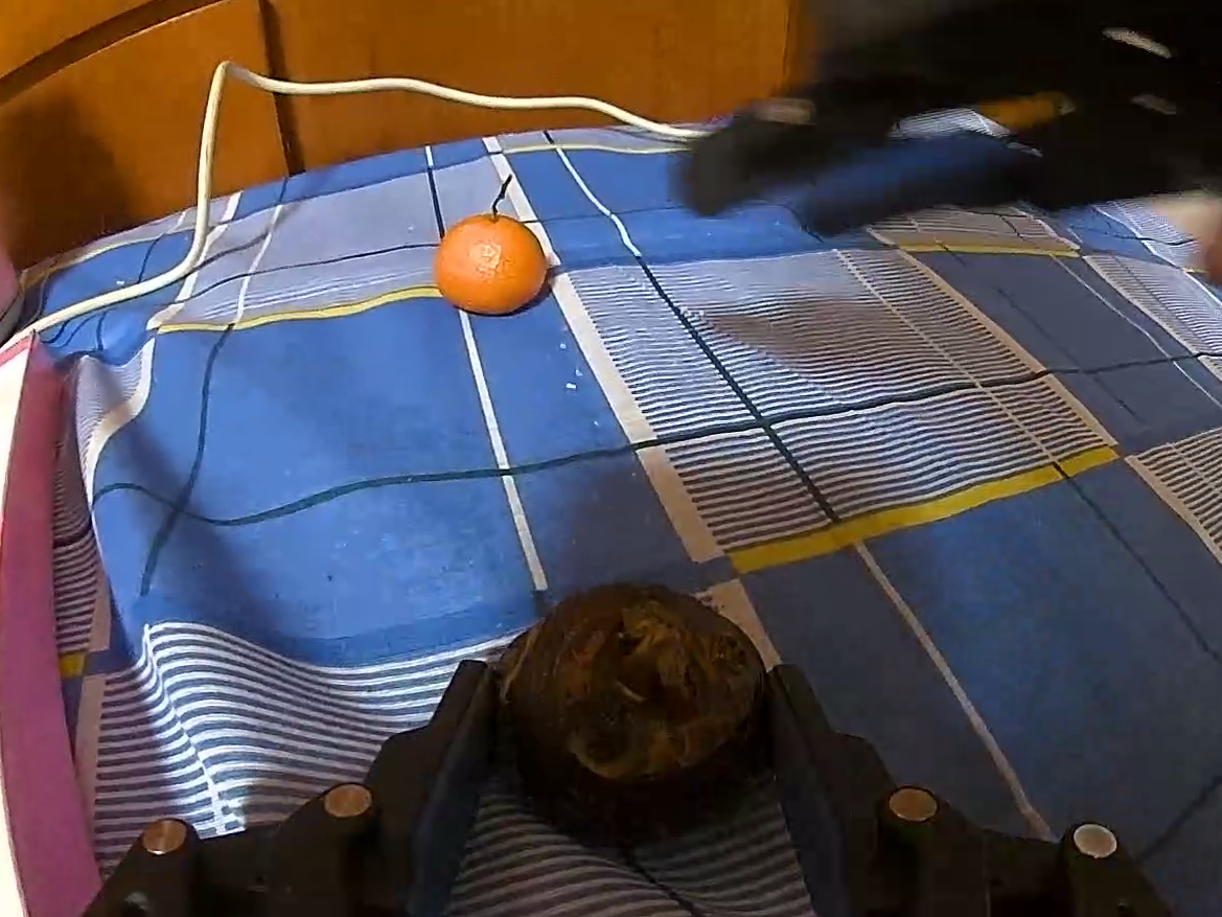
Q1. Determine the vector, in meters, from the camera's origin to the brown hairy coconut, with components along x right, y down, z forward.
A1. (0.000, 0.030, 0.099)

